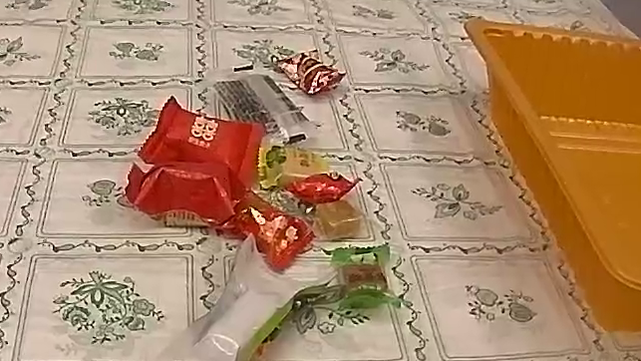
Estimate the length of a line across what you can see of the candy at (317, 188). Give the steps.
True size ≈ 3.7 cm
Edge pixels: (285, 188), (352, 188)
Size in the image = 352 - 285 = 67 px
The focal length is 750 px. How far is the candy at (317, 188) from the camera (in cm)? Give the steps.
Distance = focal length × true size / size in the image = 750 × 3.7 / 67 = 41.4 cm
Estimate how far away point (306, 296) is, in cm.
35.5
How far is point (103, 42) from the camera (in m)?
0.550
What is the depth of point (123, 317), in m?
0.352
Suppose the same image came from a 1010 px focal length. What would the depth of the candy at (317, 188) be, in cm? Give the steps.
Distance = focal length × true size / size in the image = 1010 × 3.7 / 67 = 55.8 cm
